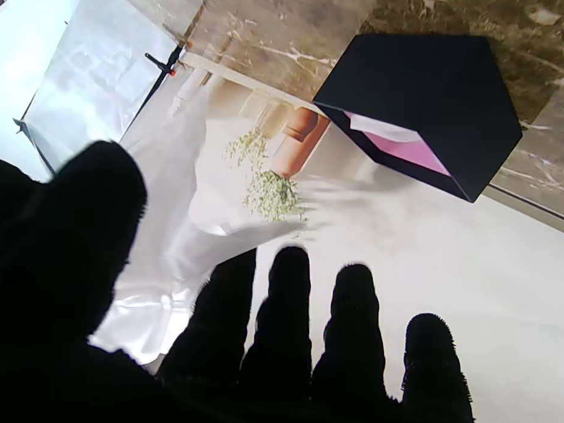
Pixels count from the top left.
Which object has the greater depth, point column 501, row 237 or point column 113, row 100? Use a full sentence.
Between point column 501, row 237 and point column 113, row 100, the one lying at greater depth is point column 113, row 100.
Which object has the greater depth, point column 523, row 19 or point column 517, row 238? Use a full sentence.
Between point column 523, row 19 and point column 517, row 238, the one lying at greater depth is point column 517, row 238.
Which object has the greater depth, point column 529, row 124 or point column 398, row 97? Use a full sentence.
Between point column 529, row 124 and point column 398, row 97, the one lying at greater depth is point column 529, row 124.
What distance is point column 465, row 172 from the camera at, in inches? Use a full sentence.
In camera coordinates, point column 465, row 172 has a depth of 11.3 inches.
